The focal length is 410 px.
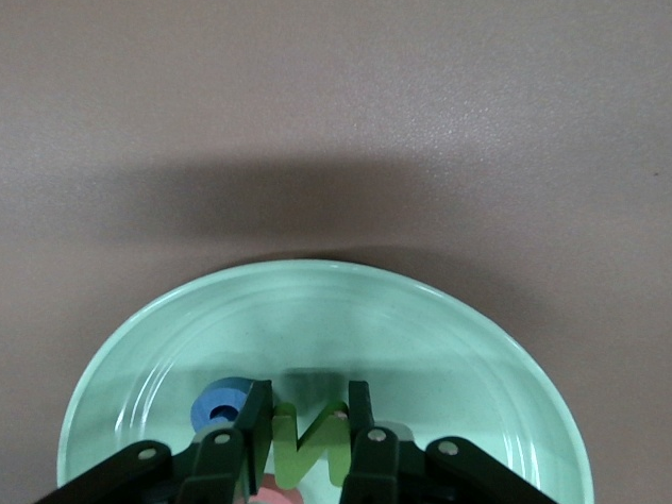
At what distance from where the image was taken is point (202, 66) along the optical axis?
0.144 metres

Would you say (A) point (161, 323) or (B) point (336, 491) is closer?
(A) point (161, 323)

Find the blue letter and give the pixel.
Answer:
(219, 405)

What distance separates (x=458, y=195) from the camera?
0.146m

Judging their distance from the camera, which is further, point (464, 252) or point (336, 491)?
point (336, 491)

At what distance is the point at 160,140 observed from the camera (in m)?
0.151

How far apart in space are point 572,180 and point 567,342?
61mm

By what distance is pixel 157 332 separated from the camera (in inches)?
5.91

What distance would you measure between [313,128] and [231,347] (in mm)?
88

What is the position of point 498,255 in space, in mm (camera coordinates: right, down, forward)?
(59, 1, 149)

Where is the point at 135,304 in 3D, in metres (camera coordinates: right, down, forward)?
(-0.081, 0.021, 0.166)

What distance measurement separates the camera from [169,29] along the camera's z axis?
14.2 cm

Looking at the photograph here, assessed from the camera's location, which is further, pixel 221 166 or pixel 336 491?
pixel 336 491

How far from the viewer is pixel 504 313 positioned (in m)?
0.153

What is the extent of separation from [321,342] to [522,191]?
91mm

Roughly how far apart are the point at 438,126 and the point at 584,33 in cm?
5.3

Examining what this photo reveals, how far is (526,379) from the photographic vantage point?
141 mm

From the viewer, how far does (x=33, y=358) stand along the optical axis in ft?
0.573
